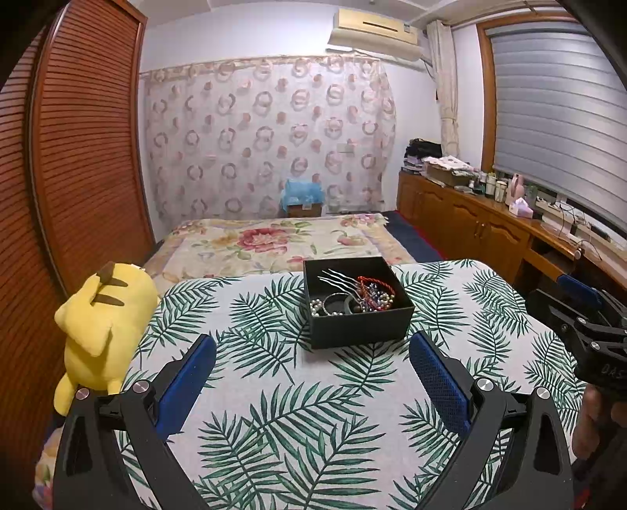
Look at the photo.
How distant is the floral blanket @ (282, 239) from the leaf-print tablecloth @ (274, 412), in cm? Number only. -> 107.7
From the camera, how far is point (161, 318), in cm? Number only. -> 32.4
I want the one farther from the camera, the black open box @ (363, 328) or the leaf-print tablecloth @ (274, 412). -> black open box
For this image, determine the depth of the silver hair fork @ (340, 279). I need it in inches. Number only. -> 13.8
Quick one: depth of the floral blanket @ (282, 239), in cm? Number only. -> 124.3
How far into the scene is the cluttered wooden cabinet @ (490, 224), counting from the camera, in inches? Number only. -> 47.1
